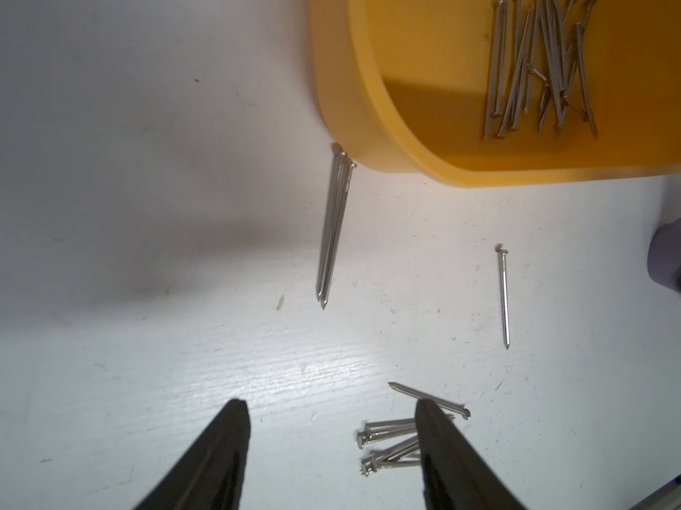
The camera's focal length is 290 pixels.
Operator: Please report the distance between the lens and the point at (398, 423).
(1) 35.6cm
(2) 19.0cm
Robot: (2)
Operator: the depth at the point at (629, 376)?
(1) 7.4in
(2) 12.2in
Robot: (2)
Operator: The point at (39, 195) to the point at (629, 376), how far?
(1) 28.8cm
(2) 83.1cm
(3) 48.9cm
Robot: (3)
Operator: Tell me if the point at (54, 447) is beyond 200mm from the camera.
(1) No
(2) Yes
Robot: (1)
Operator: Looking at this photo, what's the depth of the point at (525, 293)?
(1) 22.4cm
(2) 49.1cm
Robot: (1)
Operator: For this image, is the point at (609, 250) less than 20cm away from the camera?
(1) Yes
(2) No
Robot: (2)
